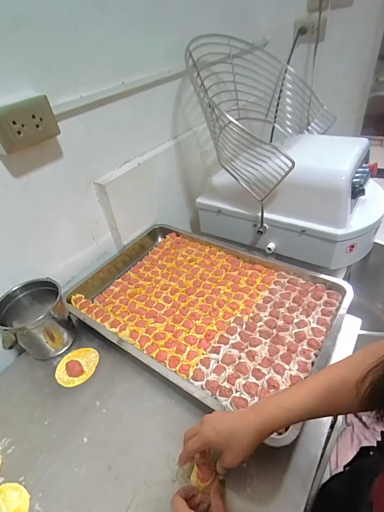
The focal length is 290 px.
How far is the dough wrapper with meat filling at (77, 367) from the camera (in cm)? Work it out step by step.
Endpoints: (59, 384), (95, 349)
True size ≈ 10.7 cm
Size in the image = √((95 - 59)² + (384 - 349)²) = 50 px
Distance = focal length × true size / size in the image = 290 × 10.7 / 50 = 62.1 cm
